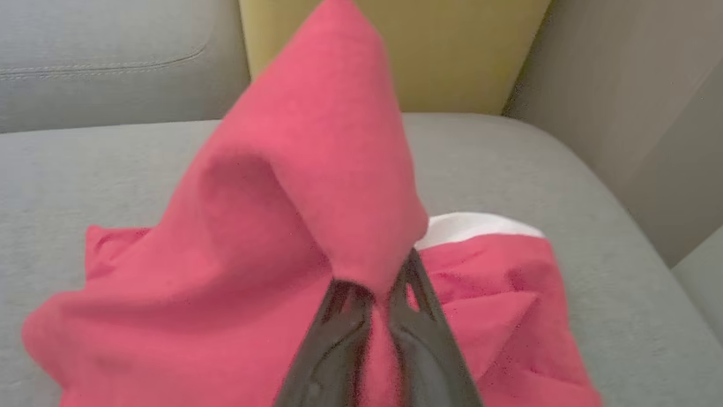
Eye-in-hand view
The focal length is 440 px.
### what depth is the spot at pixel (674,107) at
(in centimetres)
Depth: 33.8 cm.

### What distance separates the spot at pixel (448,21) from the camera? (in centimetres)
That's 41.9 cm.

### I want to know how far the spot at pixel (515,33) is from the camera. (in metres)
Roughly 0.448 m.

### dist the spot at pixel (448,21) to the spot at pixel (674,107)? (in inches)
Best guess: 8.2 in.

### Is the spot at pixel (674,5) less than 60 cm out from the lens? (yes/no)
Yes.

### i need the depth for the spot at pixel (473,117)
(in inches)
Depth: 17.0 in.

